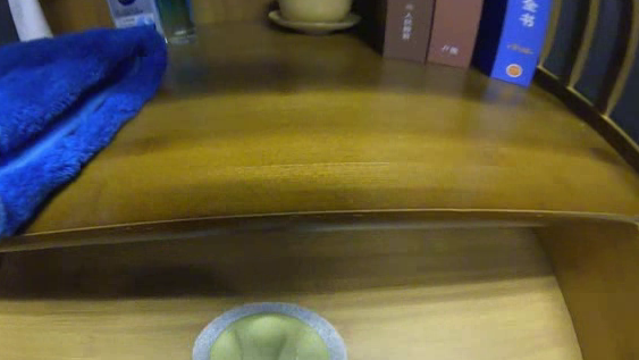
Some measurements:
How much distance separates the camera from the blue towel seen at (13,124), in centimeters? It's about 12.4 cm away.
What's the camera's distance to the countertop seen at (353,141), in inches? Somewhere near 7.1 in.
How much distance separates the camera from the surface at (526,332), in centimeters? Estimated at 22.2 cm.
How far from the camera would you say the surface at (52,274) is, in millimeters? Estimated at 235 mm.
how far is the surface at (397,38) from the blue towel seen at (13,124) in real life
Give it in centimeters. About 26.0 cm apart.
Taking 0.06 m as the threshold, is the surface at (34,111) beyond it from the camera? Yes.
